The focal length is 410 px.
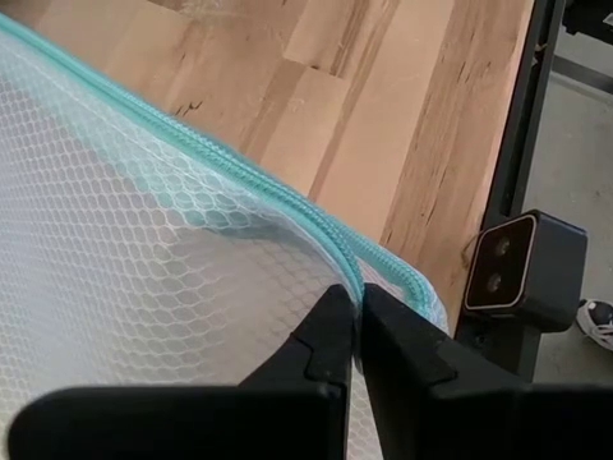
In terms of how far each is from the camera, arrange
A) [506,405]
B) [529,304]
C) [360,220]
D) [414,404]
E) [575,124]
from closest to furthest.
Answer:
[506,405] → [414,404] → [529,304] → [360,220] → [575,124]

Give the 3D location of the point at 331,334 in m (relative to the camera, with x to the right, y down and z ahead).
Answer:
(0.005, 0.019, 0.075)

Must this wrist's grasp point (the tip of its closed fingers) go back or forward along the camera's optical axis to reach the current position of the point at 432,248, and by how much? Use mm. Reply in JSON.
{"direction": "forward", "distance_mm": 111}

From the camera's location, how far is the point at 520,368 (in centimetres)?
16.8

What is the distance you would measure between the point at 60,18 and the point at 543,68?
29.7 cm

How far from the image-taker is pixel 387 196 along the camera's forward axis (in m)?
0.23

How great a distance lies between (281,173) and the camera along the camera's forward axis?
0.23 metres

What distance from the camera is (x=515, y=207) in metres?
0.23

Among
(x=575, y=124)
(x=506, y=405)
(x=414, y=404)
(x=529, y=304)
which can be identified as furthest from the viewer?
(x=575, y=124)

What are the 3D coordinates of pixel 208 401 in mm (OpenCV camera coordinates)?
(-8, 14, 35)

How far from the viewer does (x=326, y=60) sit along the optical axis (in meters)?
0.25

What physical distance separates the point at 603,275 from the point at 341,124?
4.087ft

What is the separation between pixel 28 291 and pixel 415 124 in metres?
0.21

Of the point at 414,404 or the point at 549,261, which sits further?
the point at 549,261

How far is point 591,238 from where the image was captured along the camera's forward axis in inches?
46.23

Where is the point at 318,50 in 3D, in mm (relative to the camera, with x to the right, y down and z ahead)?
(7, -108, 249)

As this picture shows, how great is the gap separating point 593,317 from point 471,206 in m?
1.13

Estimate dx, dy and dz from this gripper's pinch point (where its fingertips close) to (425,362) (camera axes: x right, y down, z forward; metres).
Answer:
(0.005, 0.001, -0.045)

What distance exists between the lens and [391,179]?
0.23 m

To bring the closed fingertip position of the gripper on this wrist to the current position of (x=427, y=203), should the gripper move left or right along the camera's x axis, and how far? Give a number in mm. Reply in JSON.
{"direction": "right", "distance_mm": 53}

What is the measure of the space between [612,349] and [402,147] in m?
1.17

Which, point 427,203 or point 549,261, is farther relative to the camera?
point 427,203

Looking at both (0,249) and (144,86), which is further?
(144,86)

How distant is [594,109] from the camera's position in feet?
4.31

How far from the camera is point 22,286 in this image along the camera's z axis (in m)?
0.18

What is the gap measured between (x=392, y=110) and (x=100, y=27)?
17.6 centimetres

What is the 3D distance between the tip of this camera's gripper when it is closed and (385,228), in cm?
11.7
